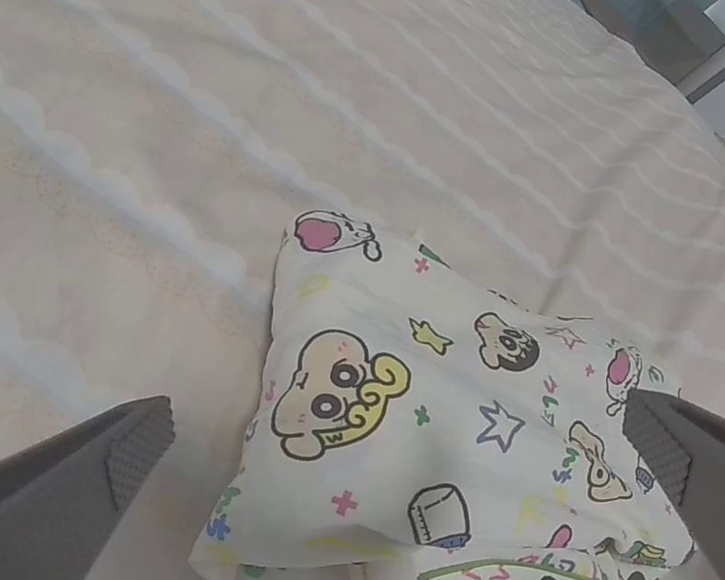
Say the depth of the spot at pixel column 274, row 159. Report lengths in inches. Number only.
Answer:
10.2
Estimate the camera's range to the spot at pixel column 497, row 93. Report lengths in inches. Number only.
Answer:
18.3
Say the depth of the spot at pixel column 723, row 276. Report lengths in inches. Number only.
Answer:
18.2
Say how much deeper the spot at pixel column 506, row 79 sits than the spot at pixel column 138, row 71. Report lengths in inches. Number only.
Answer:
10.7
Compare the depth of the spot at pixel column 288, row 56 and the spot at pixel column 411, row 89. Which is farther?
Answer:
spot at pixel column 411, row 89
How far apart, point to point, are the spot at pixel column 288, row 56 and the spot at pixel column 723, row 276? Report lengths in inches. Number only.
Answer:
20.0
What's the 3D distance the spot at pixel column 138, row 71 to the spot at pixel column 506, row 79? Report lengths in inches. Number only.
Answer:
16.4
